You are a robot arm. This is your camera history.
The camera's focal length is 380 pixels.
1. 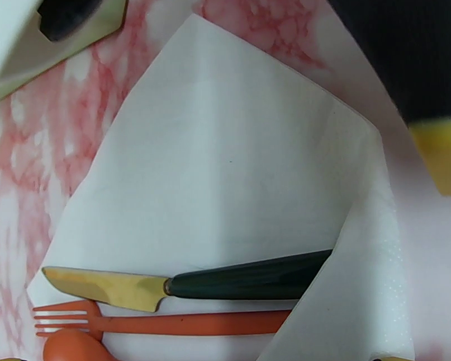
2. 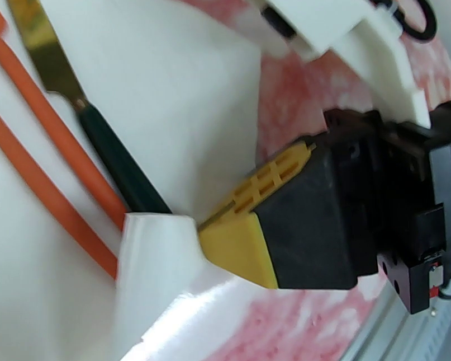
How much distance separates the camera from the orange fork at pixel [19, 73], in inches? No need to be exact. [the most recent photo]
5 inches
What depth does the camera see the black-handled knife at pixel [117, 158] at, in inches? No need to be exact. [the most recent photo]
6 inches
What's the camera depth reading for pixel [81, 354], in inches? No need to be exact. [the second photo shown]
5 inches
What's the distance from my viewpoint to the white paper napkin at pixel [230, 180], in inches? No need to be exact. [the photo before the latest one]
6 inches
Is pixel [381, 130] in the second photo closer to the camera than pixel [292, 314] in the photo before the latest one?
No
